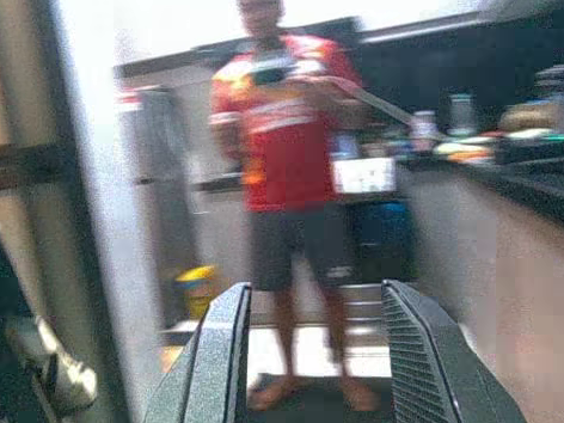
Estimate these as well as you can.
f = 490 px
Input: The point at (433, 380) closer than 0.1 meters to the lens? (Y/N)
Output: Y.
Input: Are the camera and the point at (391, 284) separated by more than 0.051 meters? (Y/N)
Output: Y.
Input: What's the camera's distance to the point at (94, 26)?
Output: Depth: 1.136 meters.
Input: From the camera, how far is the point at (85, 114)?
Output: 1.049 meters.
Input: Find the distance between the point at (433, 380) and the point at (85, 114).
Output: About 1.099 meters.
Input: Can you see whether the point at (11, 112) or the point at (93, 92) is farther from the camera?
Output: The point at (93, 92) is further.
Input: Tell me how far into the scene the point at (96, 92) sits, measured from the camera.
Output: About 1.108 meters from the camera.
